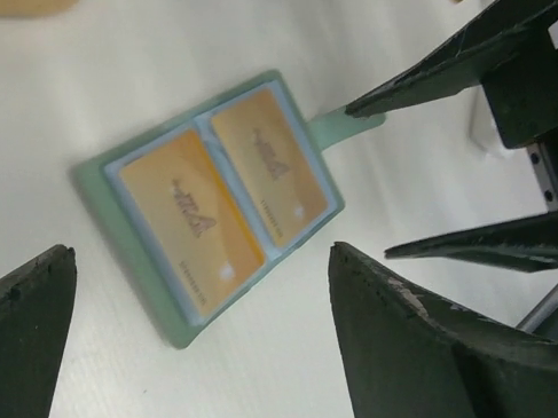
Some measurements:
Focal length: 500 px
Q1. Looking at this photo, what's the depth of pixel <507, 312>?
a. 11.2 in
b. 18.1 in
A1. b

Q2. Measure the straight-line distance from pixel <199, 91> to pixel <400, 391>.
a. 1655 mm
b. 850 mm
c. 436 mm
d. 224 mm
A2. d

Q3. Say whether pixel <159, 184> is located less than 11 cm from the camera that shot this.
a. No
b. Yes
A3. a

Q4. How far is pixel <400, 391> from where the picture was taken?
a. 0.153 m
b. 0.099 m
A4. b

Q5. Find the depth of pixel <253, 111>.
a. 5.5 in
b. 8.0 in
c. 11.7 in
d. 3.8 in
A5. c

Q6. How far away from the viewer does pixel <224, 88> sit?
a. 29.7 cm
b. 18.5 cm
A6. a

